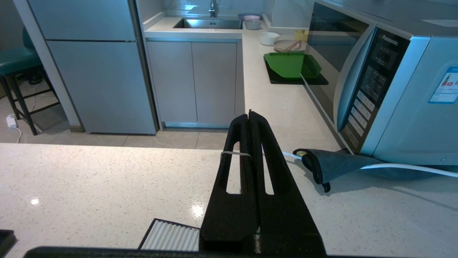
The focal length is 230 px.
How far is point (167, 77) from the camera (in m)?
1.525
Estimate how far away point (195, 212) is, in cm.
41.6
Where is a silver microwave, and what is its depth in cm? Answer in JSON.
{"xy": [385, 96], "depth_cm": 39.0}
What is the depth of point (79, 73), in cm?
150.3
